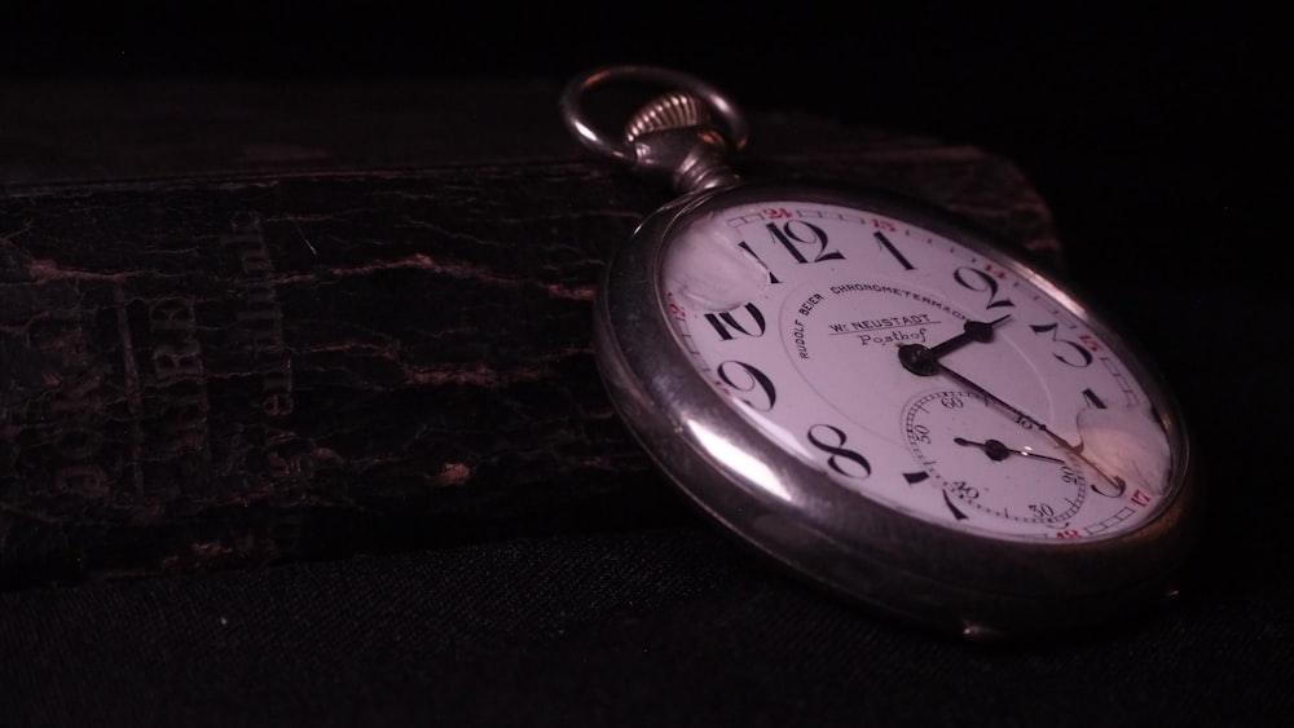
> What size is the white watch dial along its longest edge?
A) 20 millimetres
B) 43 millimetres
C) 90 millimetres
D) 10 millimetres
B
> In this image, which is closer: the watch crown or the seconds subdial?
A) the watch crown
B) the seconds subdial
B
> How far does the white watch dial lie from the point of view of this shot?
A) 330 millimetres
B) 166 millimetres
B
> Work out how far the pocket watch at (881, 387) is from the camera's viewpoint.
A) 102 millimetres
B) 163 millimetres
B
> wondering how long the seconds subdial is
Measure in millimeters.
15 millimetres
